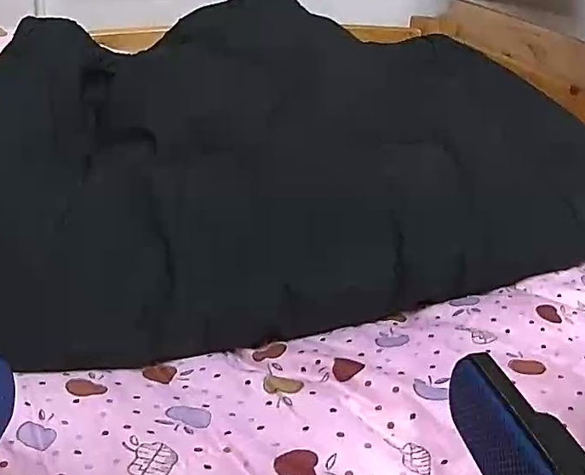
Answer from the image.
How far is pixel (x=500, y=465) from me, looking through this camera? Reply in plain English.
The distance between the lens and pixel (x=500, y=465) is 8.9 cm.
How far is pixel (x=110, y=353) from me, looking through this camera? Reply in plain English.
The distance between the lens and pixel (x=110, y=353) is 23.7 cm.
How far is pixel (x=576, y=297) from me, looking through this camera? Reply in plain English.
The distance between the lens and pixel (x=576, y=297) is 31.3 cm.
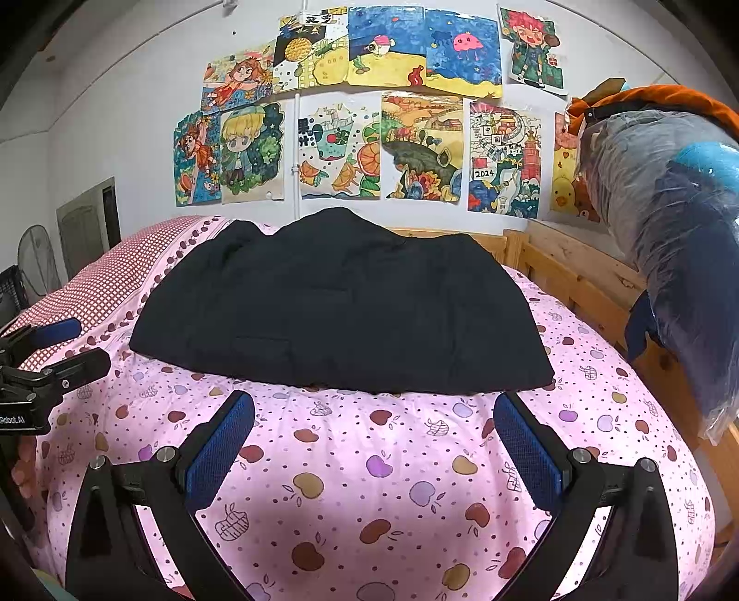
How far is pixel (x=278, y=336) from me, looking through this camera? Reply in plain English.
The distance between the lens and pixel (x=278, y=336) is 28.2 cm.
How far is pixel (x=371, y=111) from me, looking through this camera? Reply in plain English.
The distance between the lens and pixel (x=371, y=111) is 72.2 cm.
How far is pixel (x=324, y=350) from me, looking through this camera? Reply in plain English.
The distance between the lens and pixel (x=324, y=350) is 27.6 cm.
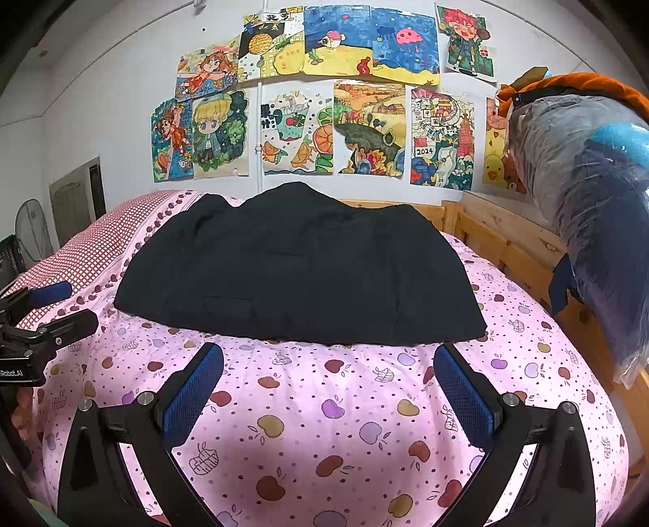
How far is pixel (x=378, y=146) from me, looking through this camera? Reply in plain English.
The distance between the lens and pixel (x=378, y=146) is 78.8 cm.
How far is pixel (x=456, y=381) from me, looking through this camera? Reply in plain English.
The distance between the lens and pixel (x=456, y=381) is 8.4 cm.
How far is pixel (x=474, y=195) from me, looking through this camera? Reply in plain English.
The distance between the lens and pixel (x=474, y=195) is 71.7 cm.
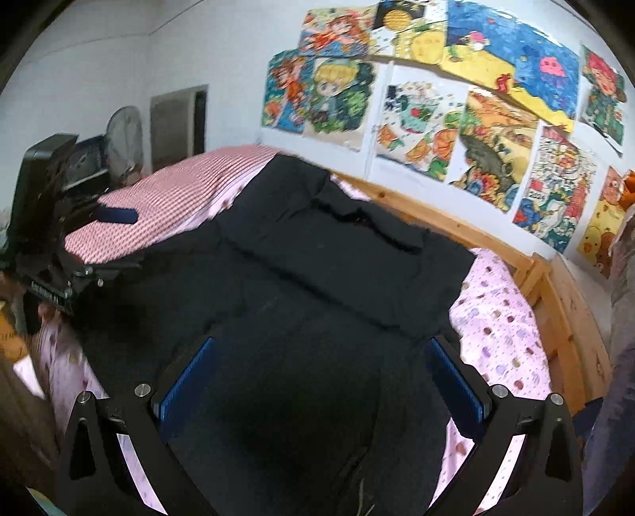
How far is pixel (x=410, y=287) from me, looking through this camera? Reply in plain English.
The distance between the lens and pixel (x=410, y=287) is 38.7 cm.
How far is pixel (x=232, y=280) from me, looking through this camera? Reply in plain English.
The distance between the lens and pixel (x=232, y=280) is 32.8 cm.
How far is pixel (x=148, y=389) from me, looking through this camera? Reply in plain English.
The distance between the lens and pixel (x=148, y=389) is 6.3 cm.
